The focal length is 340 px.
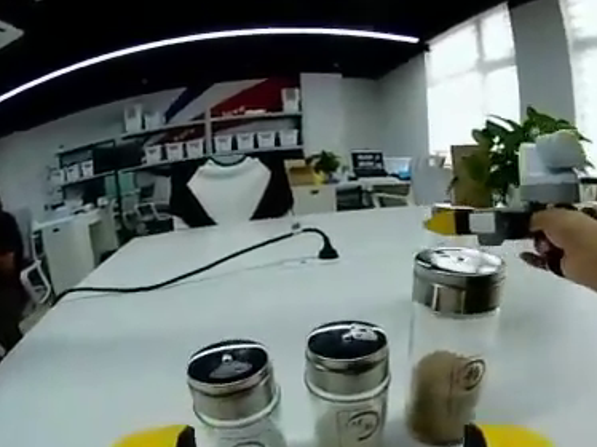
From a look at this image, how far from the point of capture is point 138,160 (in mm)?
3443

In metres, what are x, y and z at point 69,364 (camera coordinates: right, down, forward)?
(-0.269, 0.144, 0.294)

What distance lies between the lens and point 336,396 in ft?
0.476

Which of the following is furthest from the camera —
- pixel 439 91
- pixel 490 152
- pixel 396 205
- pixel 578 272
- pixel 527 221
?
pixel 439 91

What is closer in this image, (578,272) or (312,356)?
(312,356)

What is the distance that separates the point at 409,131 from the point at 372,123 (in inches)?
33.81

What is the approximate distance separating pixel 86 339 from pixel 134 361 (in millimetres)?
117

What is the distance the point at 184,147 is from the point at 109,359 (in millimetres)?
4958

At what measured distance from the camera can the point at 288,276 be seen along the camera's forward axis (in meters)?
0.539

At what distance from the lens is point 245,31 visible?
3224mm

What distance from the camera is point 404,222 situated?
96.8 centimetres

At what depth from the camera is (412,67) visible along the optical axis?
4213mm

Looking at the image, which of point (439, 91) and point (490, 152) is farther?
point (439, 91)

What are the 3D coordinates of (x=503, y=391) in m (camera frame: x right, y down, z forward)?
(0.163, 0.129, 0.205)

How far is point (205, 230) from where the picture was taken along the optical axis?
3.536 feet

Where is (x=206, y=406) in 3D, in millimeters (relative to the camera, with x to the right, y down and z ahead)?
(-44, 80, 131)

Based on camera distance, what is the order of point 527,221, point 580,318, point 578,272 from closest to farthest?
point 578,272
point 527,221
point 580,318

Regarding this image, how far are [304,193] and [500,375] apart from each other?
271.0 cm

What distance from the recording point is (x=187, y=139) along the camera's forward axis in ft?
15.899

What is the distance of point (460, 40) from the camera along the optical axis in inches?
123.05

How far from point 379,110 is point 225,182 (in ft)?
15.432

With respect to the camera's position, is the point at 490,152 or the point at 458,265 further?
the point at 490,152

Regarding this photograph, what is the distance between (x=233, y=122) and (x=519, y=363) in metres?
5.119
